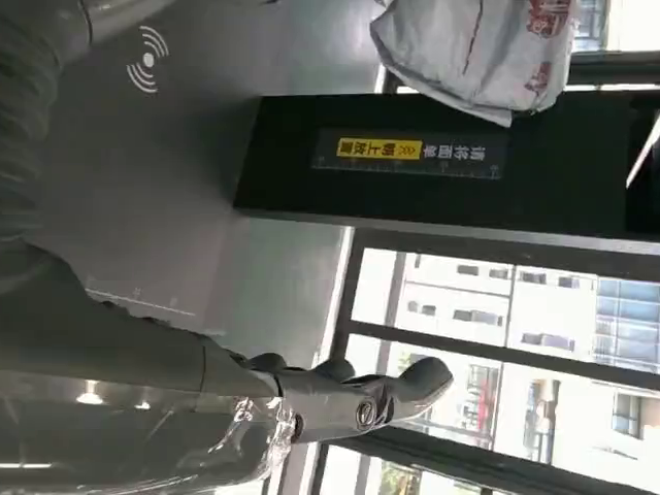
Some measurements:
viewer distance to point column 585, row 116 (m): 0.415
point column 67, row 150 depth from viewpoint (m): 0.331
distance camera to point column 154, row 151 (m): 0.408
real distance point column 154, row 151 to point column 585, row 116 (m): 0.404
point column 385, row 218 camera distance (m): 0.460
